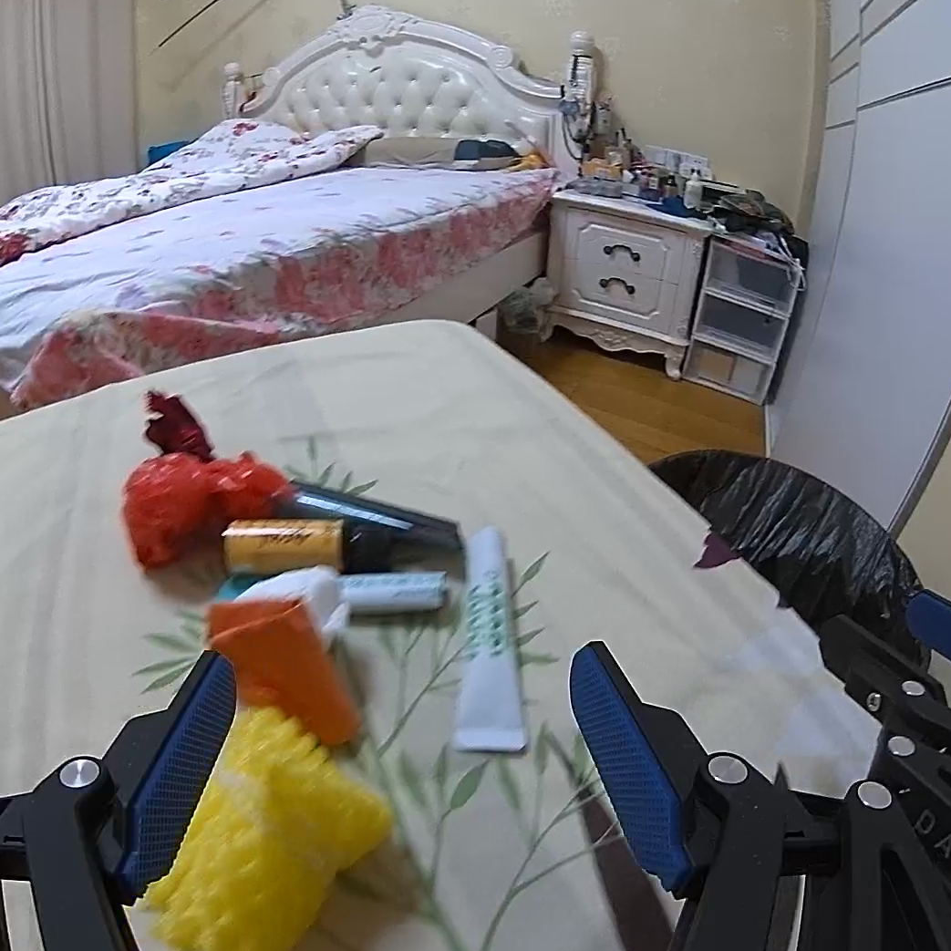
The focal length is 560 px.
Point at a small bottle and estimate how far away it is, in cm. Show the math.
Pixel: (259, 547)
Edges: (223, 547), (392, 547)
Size in pixels = 392 − 223 = 169 px
Actual size ≈ 7.0 cm
Distance from the camera = focal length × actual size / size in pixels = 560 × 7.0 / 169 = 23.2 cm
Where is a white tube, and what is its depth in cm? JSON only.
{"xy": [487, 711], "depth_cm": 18.3}
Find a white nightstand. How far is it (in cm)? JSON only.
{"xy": [624, 267], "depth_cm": 159.8}
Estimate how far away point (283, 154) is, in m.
1.783
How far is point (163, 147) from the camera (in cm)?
249.5
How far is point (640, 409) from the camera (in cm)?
156.9
